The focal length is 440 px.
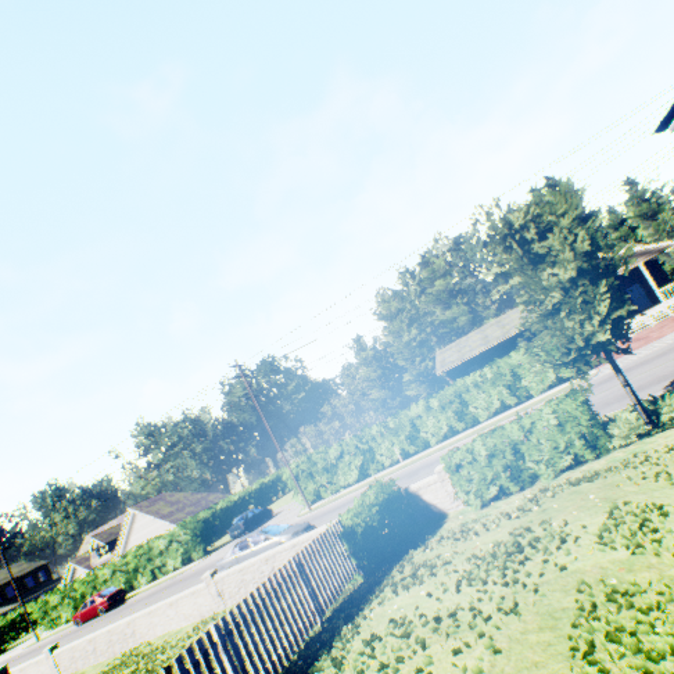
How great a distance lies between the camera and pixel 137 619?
17601 millimetres

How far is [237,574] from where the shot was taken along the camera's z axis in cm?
1588

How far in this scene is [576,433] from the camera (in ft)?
36.1

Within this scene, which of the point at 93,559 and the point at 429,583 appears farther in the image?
the point at 93,559

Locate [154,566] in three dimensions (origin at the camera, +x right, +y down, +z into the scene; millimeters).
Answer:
(-15565, 19887, 37424)

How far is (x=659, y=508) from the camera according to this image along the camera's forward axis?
5.40m

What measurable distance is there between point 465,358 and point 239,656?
37.9 m

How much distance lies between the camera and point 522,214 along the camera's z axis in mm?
10959

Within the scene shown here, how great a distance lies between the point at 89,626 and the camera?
1258 inches

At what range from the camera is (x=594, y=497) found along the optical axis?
7.19 m

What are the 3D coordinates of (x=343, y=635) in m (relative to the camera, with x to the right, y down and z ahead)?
(0.11, 4.68, 6.55)

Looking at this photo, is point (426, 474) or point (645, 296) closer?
point (426, 474)

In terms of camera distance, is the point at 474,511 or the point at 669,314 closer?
the point at 474,511

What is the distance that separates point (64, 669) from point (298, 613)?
19.1m

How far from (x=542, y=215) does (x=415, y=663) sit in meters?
10.1

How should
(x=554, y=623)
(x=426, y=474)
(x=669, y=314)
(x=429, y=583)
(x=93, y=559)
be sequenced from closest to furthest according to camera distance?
(x=554, y=623) → (x=429, y=583) → (x=426, y=474) → (x=669, y=314) → (x=93, y=559)

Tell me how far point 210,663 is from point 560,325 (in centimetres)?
945

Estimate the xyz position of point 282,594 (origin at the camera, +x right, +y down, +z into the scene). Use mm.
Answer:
(-925, 4450, 7340)

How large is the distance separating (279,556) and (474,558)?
33.5 ft

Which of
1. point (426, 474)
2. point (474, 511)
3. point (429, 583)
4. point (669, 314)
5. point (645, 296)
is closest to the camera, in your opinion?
point (429, 583)

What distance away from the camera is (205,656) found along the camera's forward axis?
5.51m

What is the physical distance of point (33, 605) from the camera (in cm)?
4319

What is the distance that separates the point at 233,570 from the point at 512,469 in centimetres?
1084
